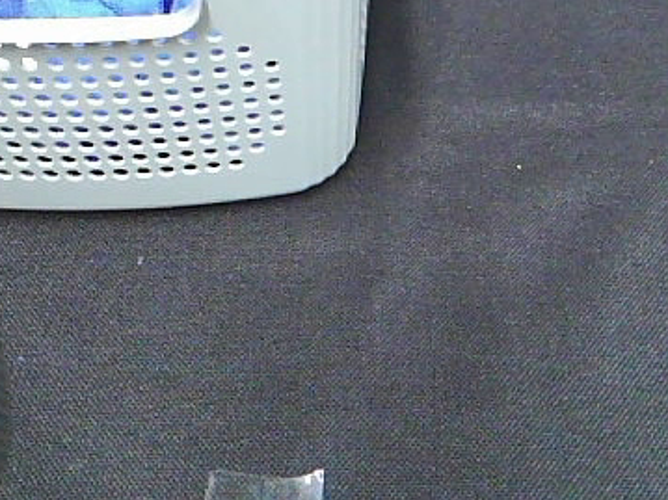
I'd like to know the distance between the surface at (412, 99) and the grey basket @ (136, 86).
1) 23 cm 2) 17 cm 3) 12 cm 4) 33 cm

2) 17 cm

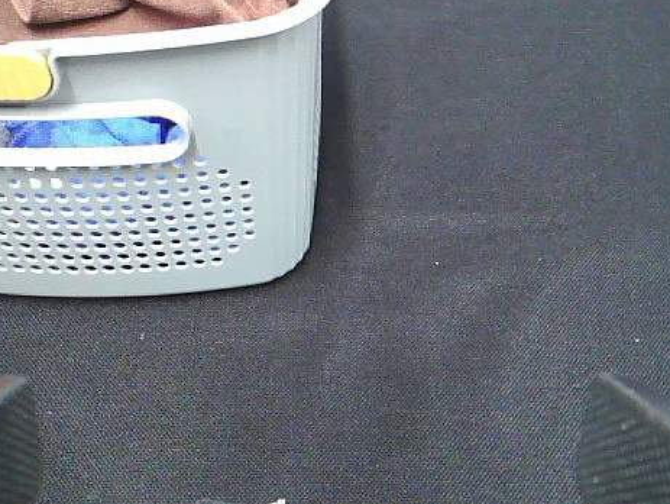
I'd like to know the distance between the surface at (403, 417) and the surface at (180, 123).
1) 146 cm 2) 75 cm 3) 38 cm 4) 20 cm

4) 20 cm

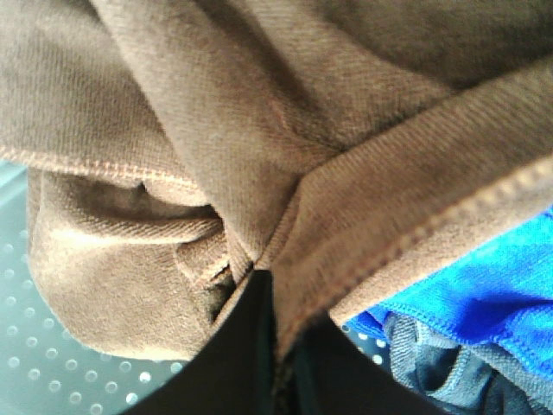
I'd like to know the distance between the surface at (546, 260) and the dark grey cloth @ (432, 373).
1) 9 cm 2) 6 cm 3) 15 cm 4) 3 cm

1) 9 cm

